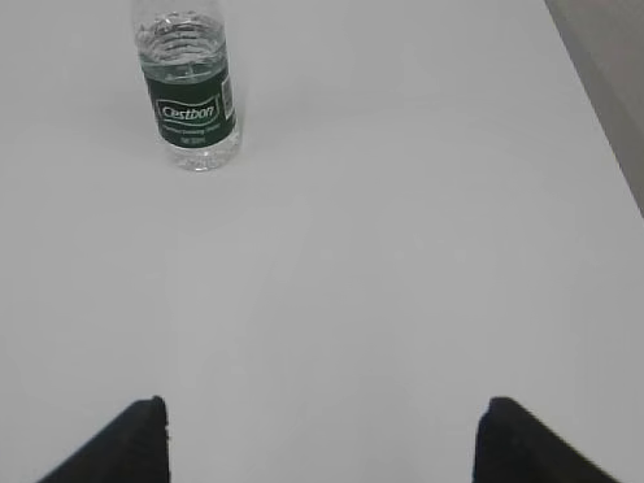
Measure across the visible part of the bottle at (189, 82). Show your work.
True size ≈ 5.4 cm
Endpoints: (146, 89), (230, 76)
Size in pixels = √((230 − 146)² + (89 − 76)²) = 85 px
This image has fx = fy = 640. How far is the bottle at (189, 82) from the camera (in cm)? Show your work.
Depth = focal length × true size / size in pixels = 640 × 5.4 / 85 = 40.7 cm
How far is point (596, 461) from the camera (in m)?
0.333
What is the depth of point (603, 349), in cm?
37.3
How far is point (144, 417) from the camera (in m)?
0.106
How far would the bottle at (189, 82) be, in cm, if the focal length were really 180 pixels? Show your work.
Depth = focal length × true size / size in pixels = 180 × 5.4 / 85 = 11.4 cm
